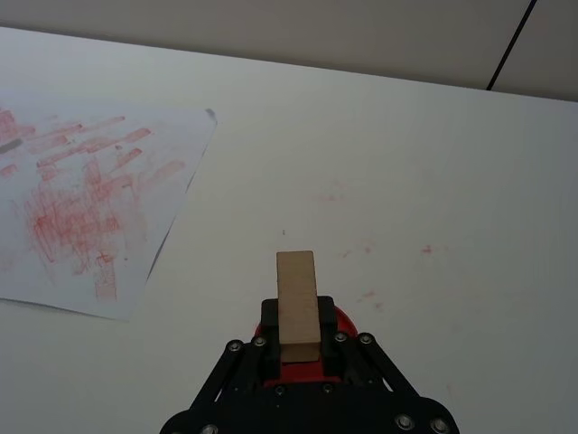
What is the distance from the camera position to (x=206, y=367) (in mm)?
205

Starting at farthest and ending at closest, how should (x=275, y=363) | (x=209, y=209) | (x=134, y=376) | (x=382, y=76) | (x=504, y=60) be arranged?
(x=382, y=76), (x=504, y=60), (x=209, y=209), (x=134, y=376), (x=275, y=363)

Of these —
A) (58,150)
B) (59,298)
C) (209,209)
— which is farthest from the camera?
(58,150)

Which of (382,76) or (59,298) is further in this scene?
(382,76)

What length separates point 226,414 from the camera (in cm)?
10.0

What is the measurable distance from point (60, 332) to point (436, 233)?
0.849 feet

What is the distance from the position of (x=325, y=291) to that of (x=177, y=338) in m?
0.096

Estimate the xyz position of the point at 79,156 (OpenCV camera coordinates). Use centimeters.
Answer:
(-17.9, -5.2, 30.4)

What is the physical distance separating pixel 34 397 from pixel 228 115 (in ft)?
0.841

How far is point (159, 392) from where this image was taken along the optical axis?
19.7cm

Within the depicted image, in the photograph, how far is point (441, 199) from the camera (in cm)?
27.7

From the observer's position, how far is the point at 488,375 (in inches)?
7.93

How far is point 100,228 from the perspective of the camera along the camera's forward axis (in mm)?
261

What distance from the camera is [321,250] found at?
0.821 ft

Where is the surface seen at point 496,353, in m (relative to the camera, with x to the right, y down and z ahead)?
(0.123, 0.081, 0.208)

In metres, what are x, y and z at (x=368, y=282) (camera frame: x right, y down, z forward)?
(0.054, 0.043, 0.236)

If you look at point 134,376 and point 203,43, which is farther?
point 203,43

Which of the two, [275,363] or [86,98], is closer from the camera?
[275,363]

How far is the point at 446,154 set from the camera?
0.999ft

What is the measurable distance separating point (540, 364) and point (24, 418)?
289 millimetres

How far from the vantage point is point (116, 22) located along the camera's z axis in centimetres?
41.8

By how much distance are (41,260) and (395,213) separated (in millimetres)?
255

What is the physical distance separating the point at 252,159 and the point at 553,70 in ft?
1.011
